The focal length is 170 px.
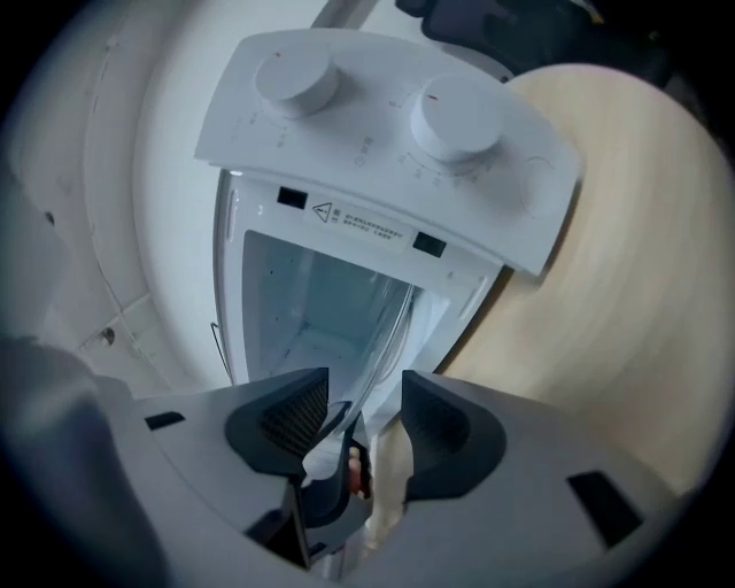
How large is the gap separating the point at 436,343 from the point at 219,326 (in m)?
0.229

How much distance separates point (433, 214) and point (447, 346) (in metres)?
0.123

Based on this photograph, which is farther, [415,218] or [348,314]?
[348,314]

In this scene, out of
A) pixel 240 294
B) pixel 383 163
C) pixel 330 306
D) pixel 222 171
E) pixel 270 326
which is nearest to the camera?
pixel 383 163

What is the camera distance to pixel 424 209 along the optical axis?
0.077 metres

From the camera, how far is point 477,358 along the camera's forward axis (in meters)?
0.135

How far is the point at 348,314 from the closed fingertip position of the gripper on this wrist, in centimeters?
33.6

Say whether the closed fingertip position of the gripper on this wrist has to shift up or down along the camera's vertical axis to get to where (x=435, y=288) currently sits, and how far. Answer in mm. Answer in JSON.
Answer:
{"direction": "up", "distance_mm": 54}

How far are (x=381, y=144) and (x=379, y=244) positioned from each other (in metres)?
0.063

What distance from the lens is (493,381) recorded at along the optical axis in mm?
109

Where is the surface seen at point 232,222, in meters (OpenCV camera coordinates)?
(-0.109, -0.055, 0.115)

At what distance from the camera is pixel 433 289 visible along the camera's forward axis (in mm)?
128

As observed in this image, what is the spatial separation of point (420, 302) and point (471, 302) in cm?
7.3

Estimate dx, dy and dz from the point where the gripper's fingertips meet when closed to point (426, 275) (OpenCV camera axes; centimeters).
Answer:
(5.1, -6.4, 1.7)

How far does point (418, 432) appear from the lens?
0.074 meters

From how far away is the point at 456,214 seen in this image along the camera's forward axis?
7.7 cm

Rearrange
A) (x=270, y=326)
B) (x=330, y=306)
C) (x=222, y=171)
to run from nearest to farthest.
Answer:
(x=222, y=171)
(x=270, y=326)
(x=330, y=306)

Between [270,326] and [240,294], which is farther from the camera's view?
[270,326]

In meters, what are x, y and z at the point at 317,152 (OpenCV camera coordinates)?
(-0.023, -0.066, 0.068)

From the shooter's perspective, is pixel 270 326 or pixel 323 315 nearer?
pixel 270 326

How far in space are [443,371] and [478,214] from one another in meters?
0.165

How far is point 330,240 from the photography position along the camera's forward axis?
0.118m

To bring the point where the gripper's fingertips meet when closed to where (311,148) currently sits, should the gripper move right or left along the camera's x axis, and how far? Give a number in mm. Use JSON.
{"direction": "left", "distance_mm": 19}

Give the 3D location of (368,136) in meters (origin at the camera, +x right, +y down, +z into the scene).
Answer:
(0.001, -0.070, 0.064)

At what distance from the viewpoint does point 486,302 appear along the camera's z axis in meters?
0.145

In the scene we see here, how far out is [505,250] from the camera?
0.267ft

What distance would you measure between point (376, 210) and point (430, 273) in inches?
2.33
